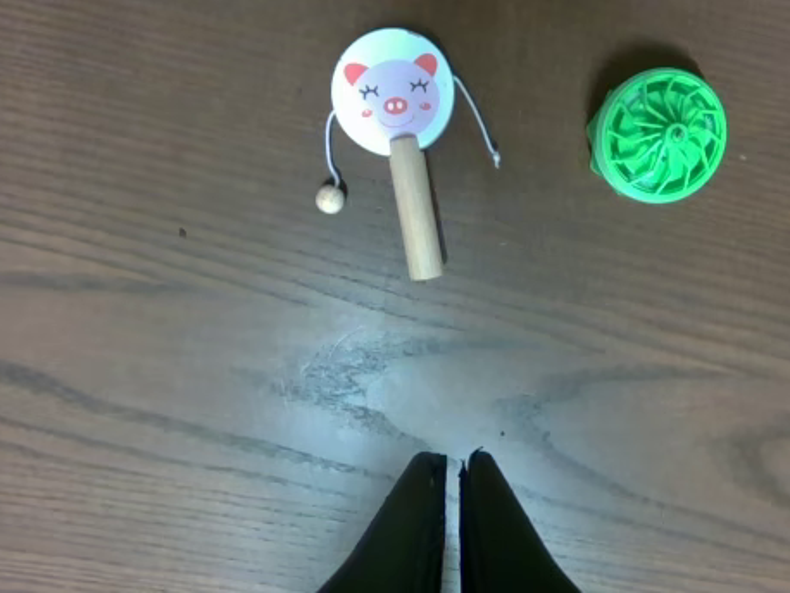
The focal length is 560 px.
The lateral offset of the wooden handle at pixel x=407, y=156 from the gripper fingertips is 1.4 cm to the left.
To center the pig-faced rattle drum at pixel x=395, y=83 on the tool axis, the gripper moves 1.9 cm to the left and 4.5 cm up.
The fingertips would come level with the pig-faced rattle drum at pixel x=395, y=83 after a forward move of 16.7 cm.
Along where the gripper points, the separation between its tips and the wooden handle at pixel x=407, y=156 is 15.7 cm.
